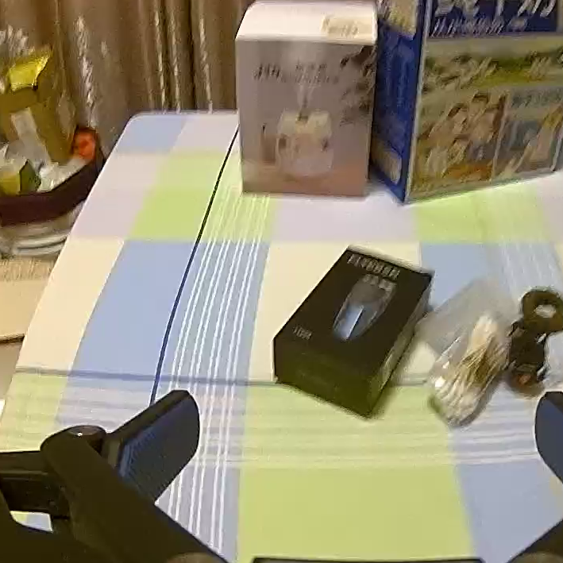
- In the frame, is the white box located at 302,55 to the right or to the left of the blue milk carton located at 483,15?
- Left.
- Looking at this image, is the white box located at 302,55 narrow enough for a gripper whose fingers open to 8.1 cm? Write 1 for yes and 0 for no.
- 0
